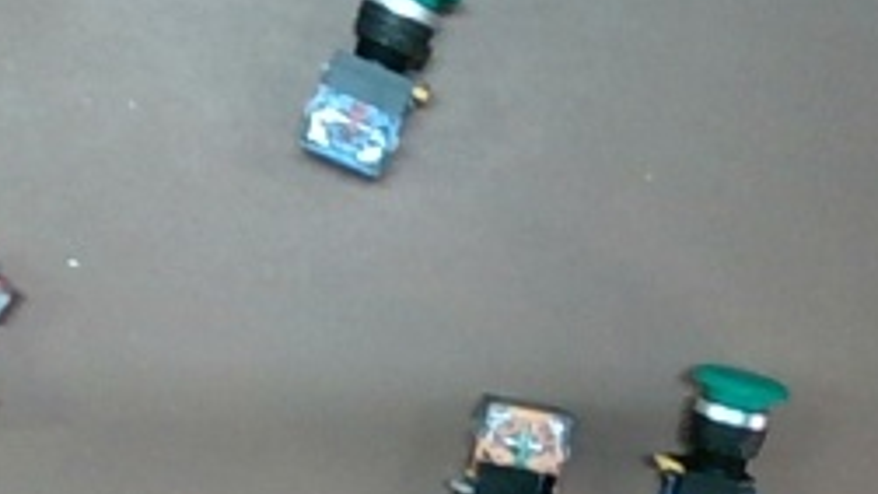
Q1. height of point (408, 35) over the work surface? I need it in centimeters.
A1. ~2.5 centimetres

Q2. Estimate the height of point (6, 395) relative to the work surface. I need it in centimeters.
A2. ~0.0 centimetres

